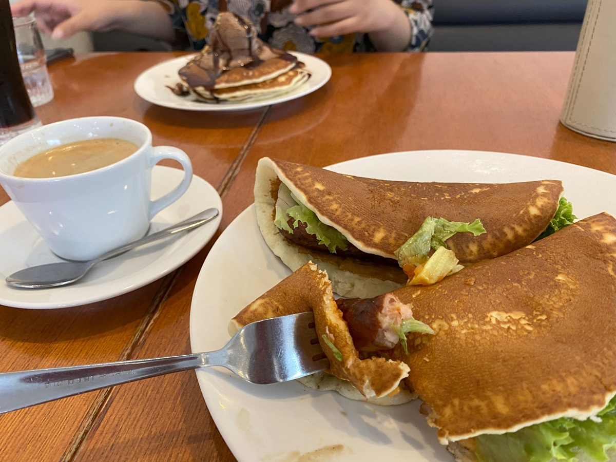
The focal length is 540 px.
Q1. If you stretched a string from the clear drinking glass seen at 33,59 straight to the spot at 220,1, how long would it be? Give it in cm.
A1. approximately 25 centimeters

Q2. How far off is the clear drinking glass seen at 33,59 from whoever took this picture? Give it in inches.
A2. approximately 22 inches

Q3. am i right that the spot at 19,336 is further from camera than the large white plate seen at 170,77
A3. no

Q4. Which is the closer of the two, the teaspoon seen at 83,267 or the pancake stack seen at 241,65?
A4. the teaspoon

